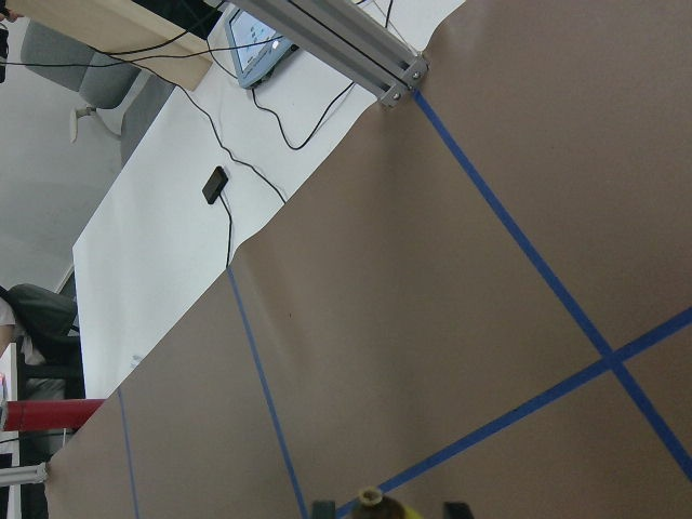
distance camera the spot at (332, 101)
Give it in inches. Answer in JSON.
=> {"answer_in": 33.7}
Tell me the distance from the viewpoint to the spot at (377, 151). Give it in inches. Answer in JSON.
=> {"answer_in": 24.3}
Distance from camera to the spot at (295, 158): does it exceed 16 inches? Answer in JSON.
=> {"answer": true}
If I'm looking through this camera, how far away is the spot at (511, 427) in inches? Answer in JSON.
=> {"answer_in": 17.6}
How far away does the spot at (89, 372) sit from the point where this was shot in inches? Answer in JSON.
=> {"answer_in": 52.9}
